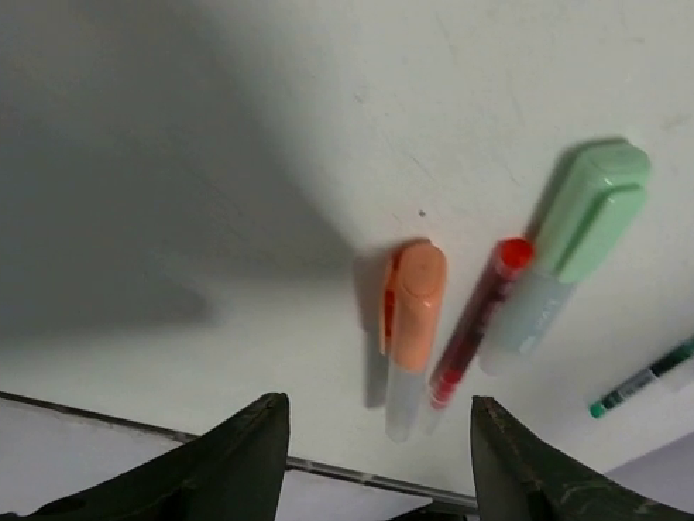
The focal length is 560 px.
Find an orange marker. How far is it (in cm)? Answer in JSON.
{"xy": [415, 276], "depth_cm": 15.9}
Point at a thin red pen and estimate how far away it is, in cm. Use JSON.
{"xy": [512, 254], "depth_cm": 18.2}
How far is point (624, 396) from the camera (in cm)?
38.7
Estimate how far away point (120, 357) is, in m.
0.165
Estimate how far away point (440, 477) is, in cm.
43.8
